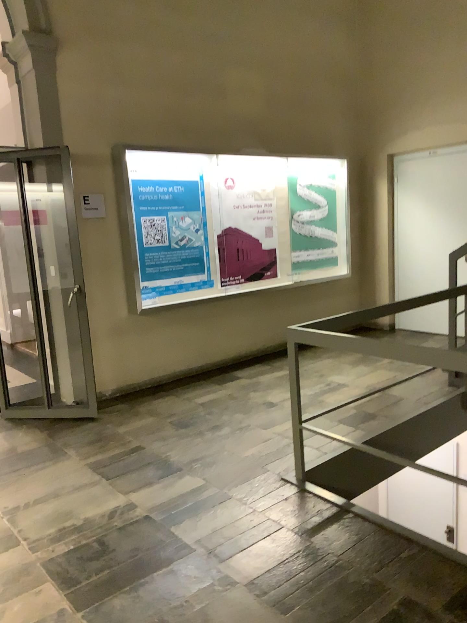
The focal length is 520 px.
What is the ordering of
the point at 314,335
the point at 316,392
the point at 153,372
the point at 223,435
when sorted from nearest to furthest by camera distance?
the point at 314,335, the point at 223,435, the point at 316,392, the point at 153,372

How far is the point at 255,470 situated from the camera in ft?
10.2

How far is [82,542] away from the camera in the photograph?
2.47 meters

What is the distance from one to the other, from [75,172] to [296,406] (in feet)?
9.25

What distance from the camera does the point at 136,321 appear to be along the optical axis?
4.79m

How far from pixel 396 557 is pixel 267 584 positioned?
58 cm

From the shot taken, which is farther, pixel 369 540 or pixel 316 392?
pixel 316 392

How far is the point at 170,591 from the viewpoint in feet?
6.95

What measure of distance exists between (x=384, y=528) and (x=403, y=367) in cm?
240

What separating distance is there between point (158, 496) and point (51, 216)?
2453mm

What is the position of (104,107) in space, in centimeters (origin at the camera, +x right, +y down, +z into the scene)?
(-110, -170, 447)

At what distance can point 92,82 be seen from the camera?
438 cm

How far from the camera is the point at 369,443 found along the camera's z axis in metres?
3.66

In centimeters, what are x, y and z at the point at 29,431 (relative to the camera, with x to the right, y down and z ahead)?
(-155, 96, 394)

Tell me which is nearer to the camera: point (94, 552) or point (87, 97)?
point (94, 552)

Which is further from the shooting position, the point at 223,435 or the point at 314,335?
the point at 223,435

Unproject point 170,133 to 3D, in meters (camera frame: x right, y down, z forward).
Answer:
(-0.59, -1.61, 4.88)

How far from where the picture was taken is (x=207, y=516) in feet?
8.68

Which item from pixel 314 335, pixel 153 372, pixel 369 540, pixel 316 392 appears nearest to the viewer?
pixel 369 540

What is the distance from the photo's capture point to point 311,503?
272 centimetres

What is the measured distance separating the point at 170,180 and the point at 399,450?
3076 mm

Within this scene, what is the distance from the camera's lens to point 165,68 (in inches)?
188

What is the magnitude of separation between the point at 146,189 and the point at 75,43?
1290 mm
